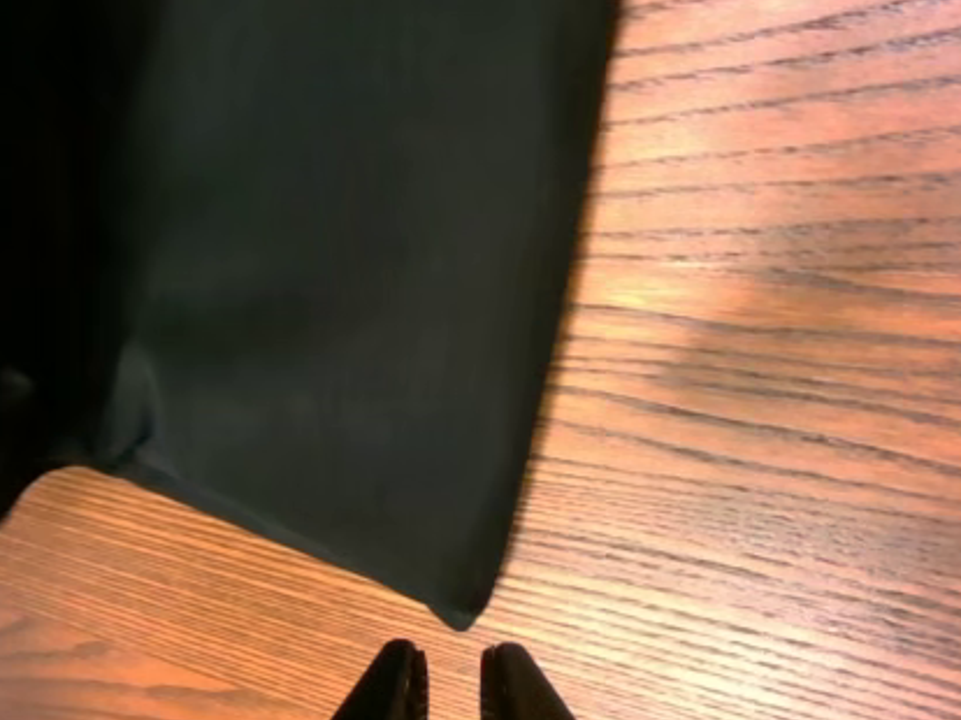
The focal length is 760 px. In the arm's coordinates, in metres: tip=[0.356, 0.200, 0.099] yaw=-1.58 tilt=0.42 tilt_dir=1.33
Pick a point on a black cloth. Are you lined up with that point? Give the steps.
Black cloth: pixel (145, 235)
Going straight down, the gripper lands at: (623, 417)
Error right in the picture ≈ -0.147 m
Error up in the picture ≈ 0.037 m
Picture right, in the arm's axes = (cos(yaw), sin(yaw)) = (cos(-1.58), sin(-1.58)) = (-0.009, -1.000)
Picture up, in the arm's axes = (-sin(yaw), cos(yaw)) = (1.000, -0.009)
Move = error right × picture right + error up × picture up = -0.147 × (-0.009, -1.000) + 0.037 × (1.000, -0.009) = (0.038, 0.147) m
Goal = tip + move = (0.356, 0.200) + (0.038, 0.147) = (0.394, 0.347) m
Distance to move = √(0.038² + 0.147²) = 0.152 m
Lined up (within 0.02 m)? 0.152 ≥ 0.02, so no
